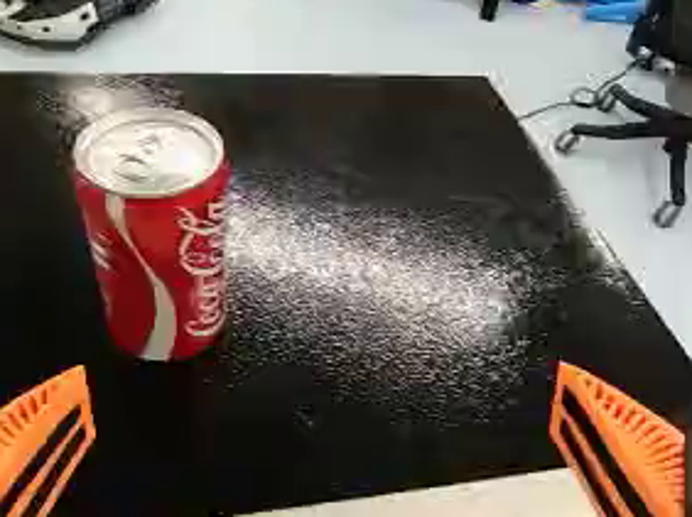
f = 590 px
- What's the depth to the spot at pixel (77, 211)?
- 33.1cm
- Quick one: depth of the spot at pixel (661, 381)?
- 30.9cm
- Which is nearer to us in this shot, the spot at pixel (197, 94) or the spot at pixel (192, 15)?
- the spot at pixel (197, 94)
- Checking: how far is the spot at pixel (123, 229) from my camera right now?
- 22.6cm
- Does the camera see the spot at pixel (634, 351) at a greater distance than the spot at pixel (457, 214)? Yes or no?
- no
